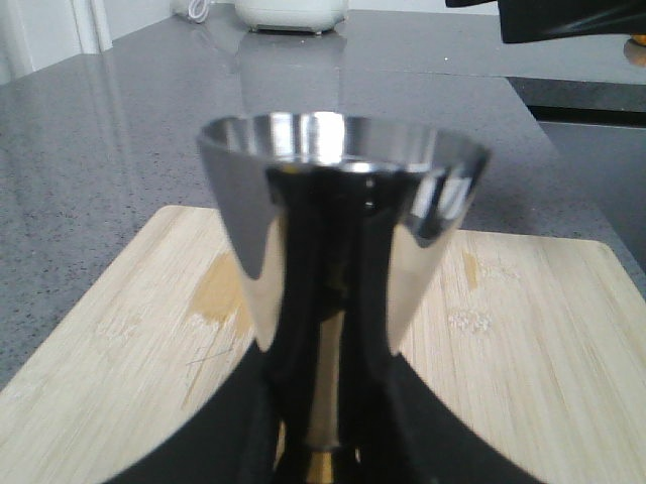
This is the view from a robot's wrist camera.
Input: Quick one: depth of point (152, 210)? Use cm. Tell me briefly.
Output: Depth: 35.3 centimetres.
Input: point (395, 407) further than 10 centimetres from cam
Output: no
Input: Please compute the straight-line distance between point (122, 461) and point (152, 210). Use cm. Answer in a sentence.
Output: It's about 21.0 centimetres.
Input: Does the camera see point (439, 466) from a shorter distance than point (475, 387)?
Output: yes
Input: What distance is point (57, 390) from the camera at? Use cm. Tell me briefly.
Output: Looks like 19.4 centimetres.
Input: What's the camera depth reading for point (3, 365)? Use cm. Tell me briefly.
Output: Estimated at 22.8 centimetres.
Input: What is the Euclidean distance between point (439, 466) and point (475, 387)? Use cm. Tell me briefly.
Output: About 14.8 centimetres apart.
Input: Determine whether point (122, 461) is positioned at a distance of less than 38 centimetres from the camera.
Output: yes
